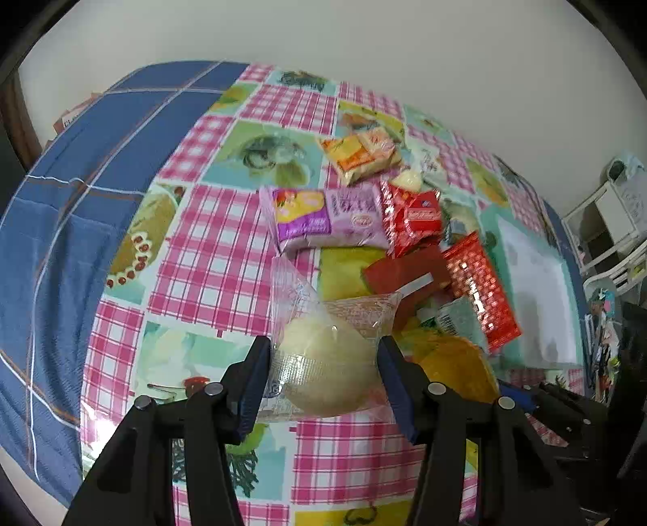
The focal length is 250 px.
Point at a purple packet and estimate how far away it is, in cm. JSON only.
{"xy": [304, 218], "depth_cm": 17.8}
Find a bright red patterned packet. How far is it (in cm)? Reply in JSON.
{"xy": [470, 269], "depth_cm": 22.1}
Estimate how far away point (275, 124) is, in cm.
26.3
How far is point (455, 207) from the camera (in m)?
0.268
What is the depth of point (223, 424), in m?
0.064
